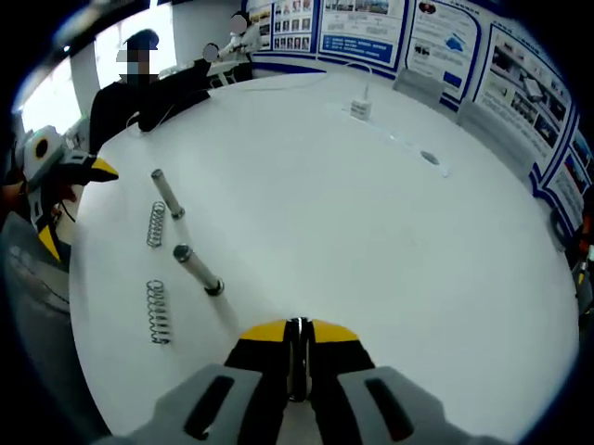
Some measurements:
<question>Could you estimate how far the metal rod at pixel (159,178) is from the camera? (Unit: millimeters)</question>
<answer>135mm.</answer>
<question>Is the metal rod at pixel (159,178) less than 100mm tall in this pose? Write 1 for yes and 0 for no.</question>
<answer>1</answer>
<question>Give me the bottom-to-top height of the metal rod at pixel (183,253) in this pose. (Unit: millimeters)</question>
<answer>59mm.</answer>
